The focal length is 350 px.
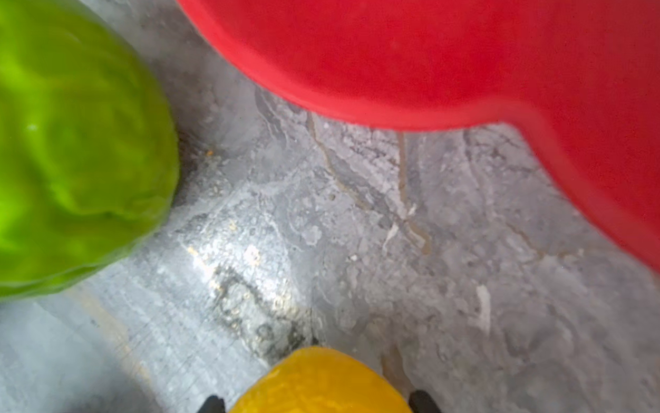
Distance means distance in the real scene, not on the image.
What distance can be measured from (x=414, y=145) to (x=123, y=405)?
13.4 centimetres

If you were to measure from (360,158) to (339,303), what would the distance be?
42 millimetres

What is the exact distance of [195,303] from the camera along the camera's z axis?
0.118 meters

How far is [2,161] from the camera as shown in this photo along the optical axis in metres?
0.060

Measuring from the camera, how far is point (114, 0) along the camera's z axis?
117 mm

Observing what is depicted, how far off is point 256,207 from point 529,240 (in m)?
0.079

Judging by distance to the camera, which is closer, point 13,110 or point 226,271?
point 13,110

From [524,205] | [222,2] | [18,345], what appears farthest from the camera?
[18,345]

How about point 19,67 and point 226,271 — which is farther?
point 226,271

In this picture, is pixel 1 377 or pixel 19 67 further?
pixel 1 377

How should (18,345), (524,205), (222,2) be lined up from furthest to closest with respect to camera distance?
(18,345), (524,205), (222,2)

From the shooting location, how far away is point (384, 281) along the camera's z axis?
0.349 ft

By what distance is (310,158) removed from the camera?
0.108 meters

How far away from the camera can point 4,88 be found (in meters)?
0.059

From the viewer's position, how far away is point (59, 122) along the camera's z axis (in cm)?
6.6

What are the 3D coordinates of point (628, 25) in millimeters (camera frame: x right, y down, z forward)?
(66, -38, 83)

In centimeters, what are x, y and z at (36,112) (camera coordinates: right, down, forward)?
(-5.4, -1.6, 6.3)

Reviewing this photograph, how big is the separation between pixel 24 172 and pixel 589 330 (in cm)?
13.5

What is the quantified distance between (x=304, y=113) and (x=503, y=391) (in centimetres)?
9.5

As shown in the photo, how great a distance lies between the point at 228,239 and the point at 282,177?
0.026 meters

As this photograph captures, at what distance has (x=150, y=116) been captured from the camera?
0.088 metres

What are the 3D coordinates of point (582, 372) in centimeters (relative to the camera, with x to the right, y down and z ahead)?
(6.7, 4.2, 9.8)

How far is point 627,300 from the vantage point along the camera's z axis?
0.313ft
